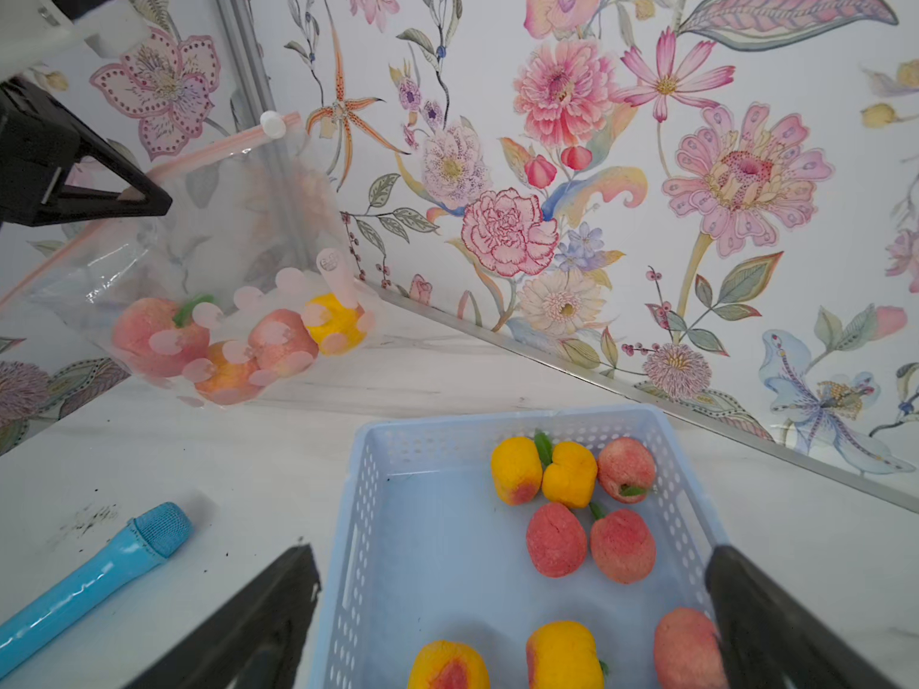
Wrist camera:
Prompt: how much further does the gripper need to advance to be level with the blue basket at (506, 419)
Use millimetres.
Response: 296 millimetres

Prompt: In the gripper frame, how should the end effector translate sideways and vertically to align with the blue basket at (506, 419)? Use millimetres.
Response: left: 4 millimetres, down: 176 millimetres

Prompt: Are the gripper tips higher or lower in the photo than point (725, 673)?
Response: higher

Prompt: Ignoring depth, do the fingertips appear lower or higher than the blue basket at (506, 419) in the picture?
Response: lower

